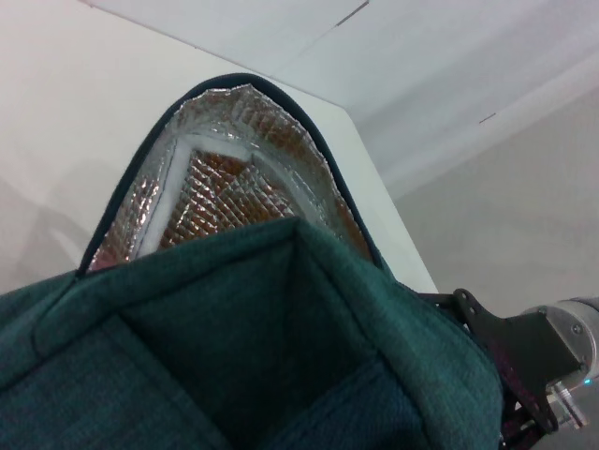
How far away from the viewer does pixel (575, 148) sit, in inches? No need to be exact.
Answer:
Approximately 57in.
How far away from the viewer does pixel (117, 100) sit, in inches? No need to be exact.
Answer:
Approximately 17in.
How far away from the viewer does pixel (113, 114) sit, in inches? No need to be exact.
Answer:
Approximately 16in.
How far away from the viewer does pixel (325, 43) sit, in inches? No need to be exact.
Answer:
Approximately 26in.
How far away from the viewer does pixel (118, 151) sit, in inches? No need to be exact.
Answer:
Approximately 16in.
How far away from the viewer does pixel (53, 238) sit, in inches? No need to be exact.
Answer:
Approximately 13in.
